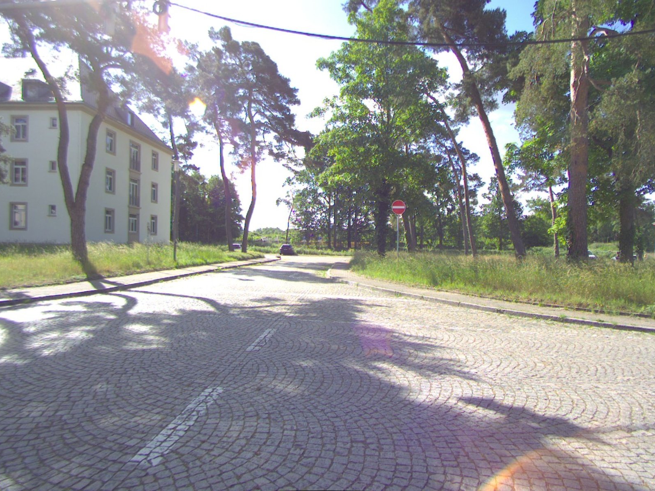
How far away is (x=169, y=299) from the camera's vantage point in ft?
31.7

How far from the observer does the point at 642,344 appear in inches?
255

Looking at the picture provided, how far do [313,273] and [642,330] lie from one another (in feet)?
44.9

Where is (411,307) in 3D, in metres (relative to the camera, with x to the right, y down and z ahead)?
(2.02, 1.44, 9.75)

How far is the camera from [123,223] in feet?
130

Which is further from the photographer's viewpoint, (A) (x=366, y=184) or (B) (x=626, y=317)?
(A) (x=366, y=184)

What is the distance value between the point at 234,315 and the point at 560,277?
30.2ft

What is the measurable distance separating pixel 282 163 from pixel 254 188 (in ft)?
13.5

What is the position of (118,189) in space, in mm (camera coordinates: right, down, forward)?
(-20160, -5179, 38704)

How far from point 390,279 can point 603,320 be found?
8.18m

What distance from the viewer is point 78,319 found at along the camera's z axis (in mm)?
6936

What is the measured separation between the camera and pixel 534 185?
2321 inches

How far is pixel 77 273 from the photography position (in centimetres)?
1388

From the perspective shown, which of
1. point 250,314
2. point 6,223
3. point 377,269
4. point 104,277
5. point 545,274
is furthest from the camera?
point 6,223

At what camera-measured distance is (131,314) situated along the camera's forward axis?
24.8ft

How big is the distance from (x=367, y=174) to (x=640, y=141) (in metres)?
10.0

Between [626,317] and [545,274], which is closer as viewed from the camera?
[626,317]

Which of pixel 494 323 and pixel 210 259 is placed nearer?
pixel 494 323

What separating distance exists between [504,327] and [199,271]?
47.0ft

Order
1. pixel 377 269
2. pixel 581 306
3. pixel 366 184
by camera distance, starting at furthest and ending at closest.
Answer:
pixel 366 184 > pixel 377 269 > pixel 581 306

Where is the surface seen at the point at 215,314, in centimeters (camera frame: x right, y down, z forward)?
(-221, 130, 795)

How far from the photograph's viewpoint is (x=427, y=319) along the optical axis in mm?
8169

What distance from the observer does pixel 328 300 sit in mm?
10495
